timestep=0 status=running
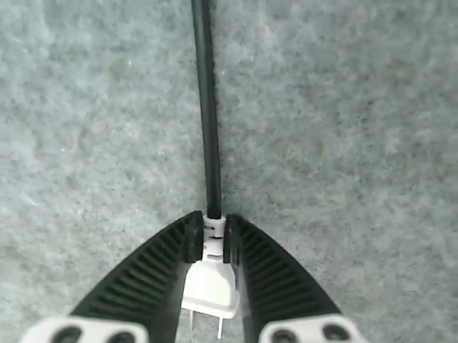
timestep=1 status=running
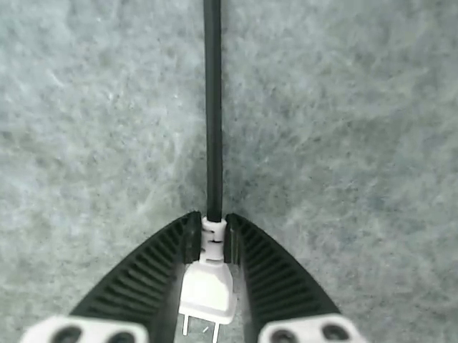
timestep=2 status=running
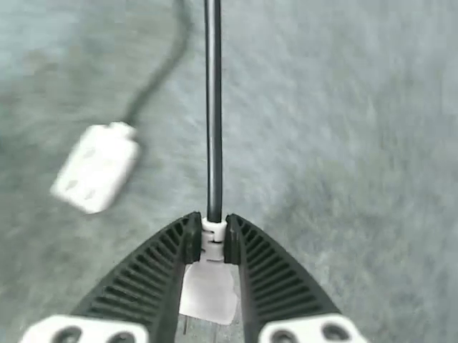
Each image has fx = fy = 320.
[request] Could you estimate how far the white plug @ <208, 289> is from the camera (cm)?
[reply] 12.7
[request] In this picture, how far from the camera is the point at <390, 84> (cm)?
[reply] 22.5
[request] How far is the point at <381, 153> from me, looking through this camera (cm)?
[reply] 22.0
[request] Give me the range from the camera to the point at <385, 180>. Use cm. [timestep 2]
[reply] 21.9
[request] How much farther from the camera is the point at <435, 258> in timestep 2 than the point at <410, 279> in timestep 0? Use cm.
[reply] 8.2
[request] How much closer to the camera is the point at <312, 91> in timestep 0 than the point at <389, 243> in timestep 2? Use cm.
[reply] 10.2
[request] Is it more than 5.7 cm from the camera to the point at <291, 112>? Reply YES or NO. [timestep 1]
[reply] YES
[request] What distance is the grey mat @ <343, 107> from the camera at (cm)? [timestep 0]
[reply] 11.4
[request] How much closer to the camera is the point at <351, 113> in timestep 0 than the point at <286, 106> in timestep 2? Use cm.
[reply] 10.5
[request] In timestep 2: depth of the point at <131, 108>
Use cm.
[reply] 21.5
